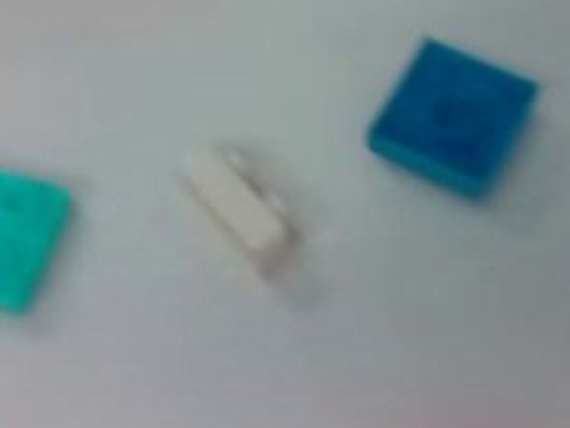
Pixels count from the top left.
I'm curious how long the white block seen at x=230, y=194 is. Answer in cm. 3.4 cm.
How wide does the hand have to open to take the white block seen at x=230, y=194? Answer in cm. 1.2 cm.
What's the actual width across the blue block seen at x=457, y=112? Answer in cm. 3.0 cm.
